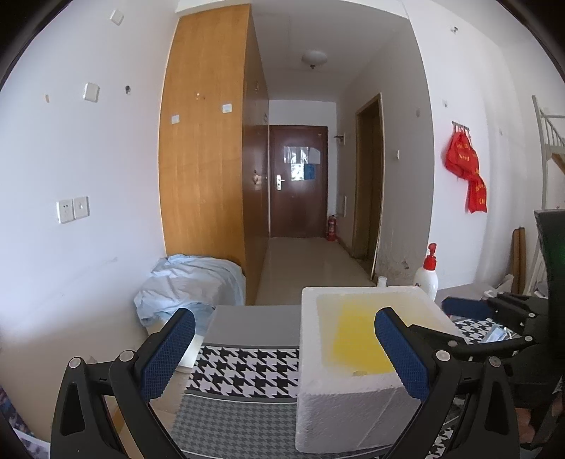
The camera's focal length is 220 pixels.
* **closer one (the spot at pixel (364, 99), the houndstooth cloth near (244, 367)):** the houndstooth cloth near (244, 367)
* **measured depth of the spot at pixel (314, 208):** 3.84 meters
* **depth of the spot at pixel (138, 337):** 0.97 meters
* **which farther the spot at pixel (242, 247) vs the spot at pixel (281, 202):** the spot at pixel (281, 202)
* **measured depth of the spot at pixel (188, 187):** 1.27 meters
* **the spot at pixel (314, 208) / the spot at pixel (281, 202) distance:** 0.60 meters
